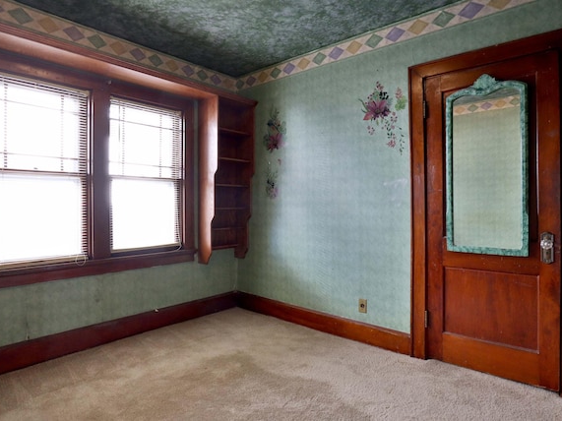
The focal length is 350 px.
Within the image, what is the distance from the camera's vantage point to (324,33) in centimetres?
307

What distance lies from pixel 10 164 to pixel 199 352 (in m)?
2.00

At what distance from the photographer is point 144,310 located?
3.31 meters

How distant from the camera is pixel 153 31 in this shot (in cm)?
297

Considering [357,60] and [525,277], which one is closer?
[525,277]

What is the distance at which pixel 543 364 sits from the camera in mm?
2343

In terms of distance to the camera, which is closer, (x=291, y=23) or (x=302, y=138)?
(x=291, y=23)

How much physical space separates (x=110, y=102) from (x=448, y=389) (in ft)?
11.2

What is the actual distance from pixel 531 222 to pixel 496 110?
0.80 m

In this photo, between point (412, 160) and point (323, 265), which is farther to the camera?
point (323, 265)

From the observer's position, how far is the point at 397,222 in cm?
293

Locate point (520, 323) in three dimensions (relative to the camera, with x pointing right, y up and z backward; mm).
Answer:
(1601, -756, -2431)

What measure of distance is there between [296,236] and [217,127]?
53.7 inches

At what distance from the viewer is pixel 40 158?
265cm

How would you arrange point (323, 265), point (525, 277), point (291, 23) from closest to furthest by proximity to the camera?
point (525, 277)
point (291, 23)
point (323, 265)

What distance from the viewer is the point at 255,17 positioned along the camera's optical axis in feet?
9.07

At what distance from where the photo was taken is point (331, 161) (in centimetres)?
332

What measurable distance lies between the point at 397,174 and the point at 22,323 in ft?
10.1

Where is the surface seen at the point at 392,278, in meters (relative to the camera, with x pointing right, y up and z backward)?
(0.92, -0.57, -2.96)

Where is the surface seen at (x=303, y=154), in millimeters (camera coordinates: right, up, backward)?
(222, 553, -3526)

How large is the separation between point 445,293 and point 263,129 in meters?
2.40

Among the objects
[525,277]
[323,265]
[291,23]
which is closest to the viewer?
[525,277]

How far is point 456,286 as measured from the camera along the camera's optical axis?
2.69 m
